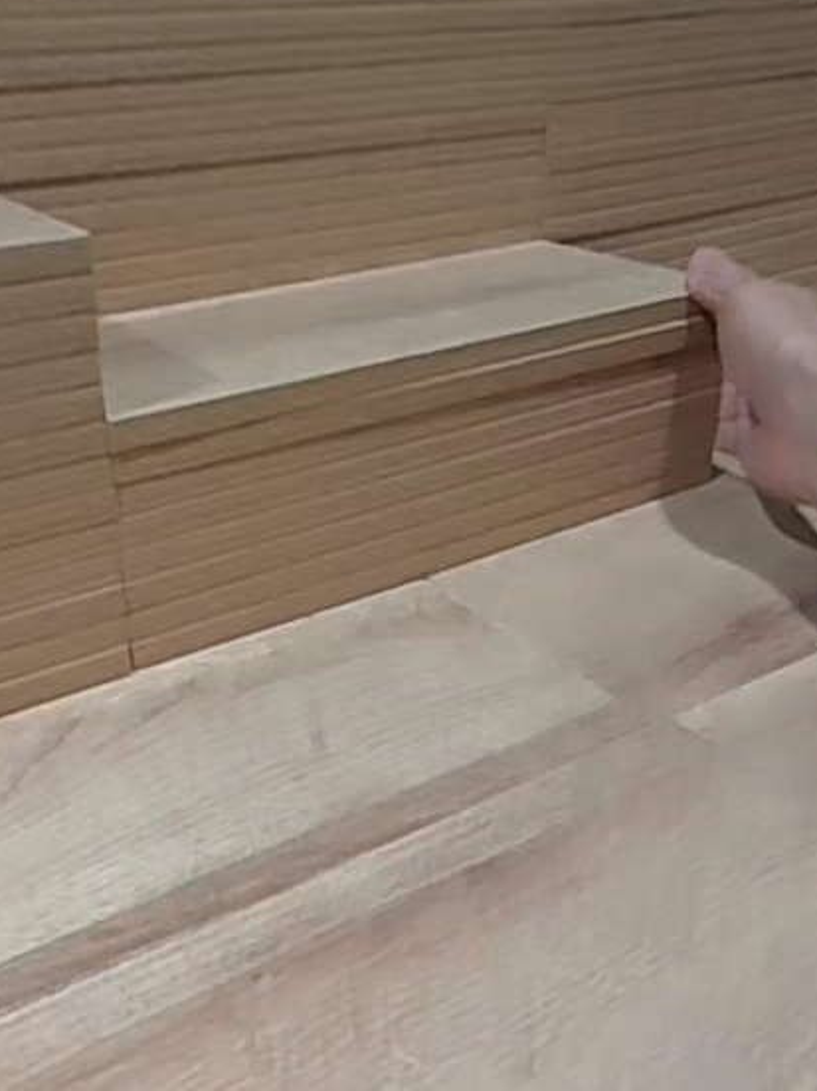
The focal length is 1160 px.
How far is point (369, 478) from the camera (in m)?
0.458
